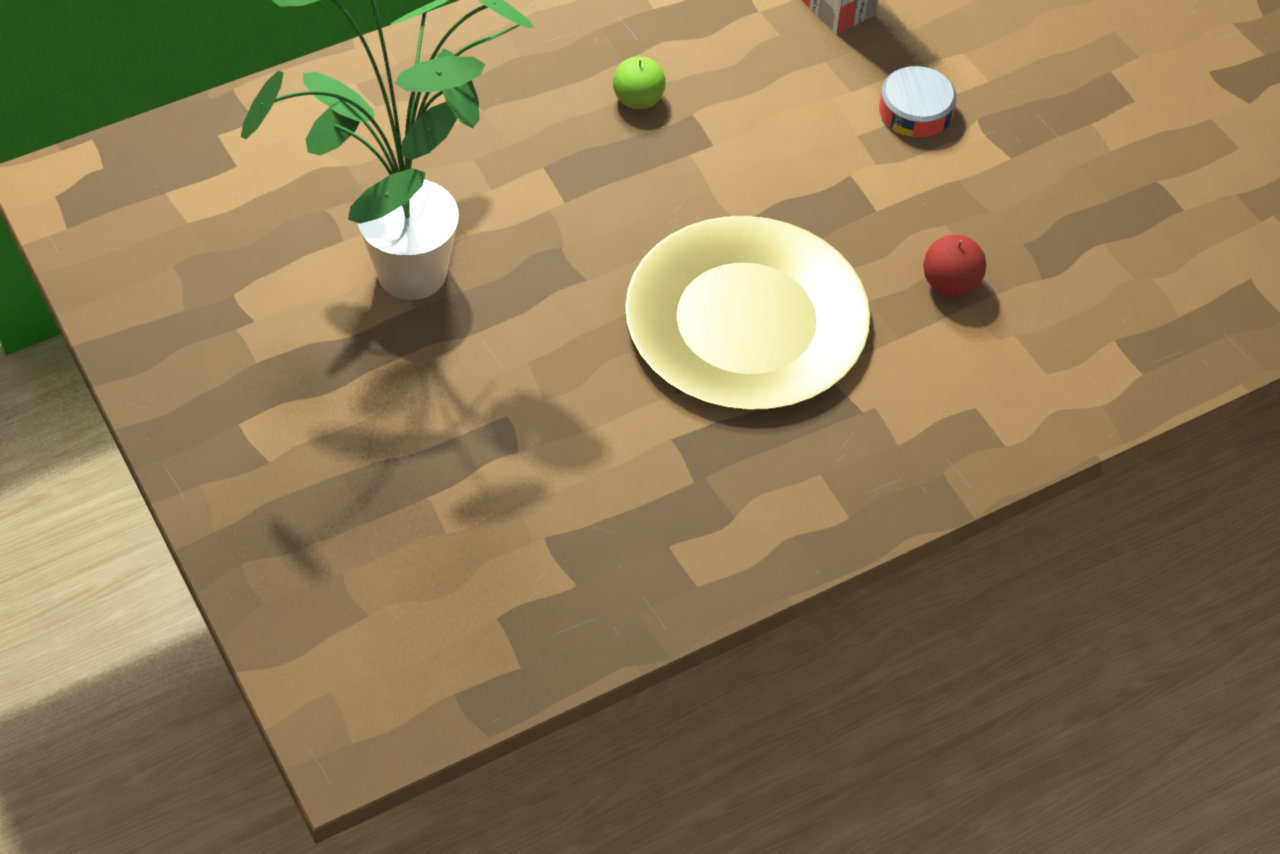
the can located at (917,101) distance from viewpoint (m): 2.56
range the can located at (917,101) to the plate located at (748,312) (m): 0.34
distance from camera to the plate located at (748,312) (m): 2.41
